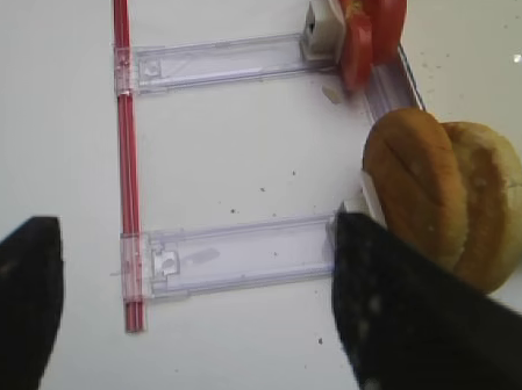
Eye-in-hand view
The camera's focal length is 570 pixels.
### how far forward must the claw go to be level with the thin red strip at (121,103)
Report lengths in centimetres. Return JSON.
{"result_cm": 26.3}

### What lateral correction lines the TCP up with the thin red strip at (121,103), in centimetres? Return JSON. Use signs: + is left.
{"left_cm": 4.8}

